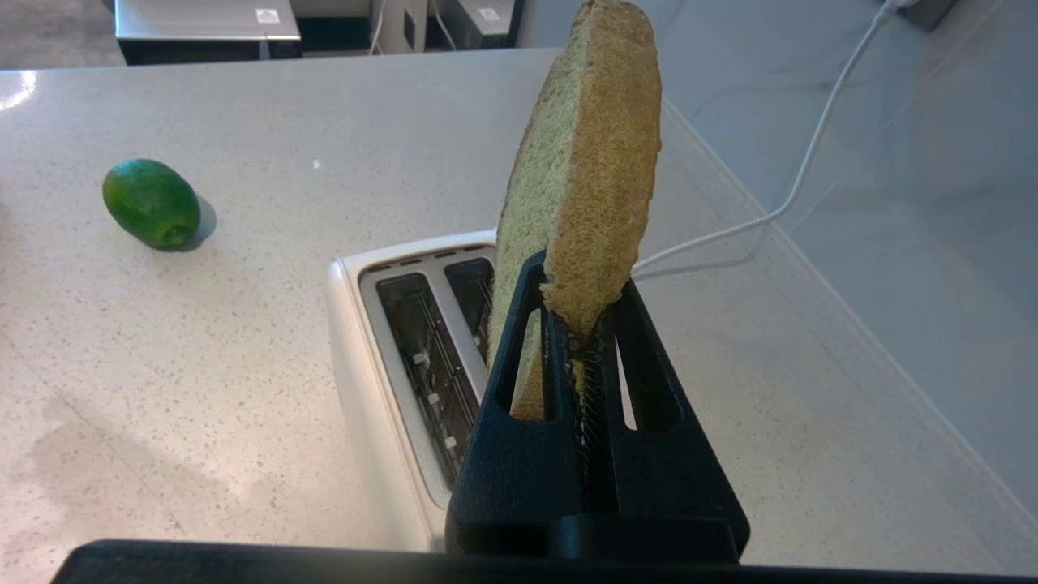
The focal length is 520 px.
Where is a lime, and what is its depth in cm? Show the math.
Location: (152, 201)
Edge pixels: (131, 234), (177, 173)
Span in the image = sqrt((177 - 131)^2 + (234 - 173)^2) = 76 px
Physical span: about 6.4 cm
Distance = focal length * physical span / span in the image = 520 * 6.4 / 76 = 43.8 cm
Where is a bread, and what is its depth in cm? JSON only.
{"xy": [580, 169], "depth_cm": 8.7}
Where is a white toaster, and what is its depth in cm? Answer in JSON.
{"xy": [382, 340], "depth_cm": 28.3}
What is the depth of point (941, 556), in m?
0.454
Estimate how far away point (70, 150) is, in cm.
50.5
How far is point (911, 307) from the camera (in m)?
0.499
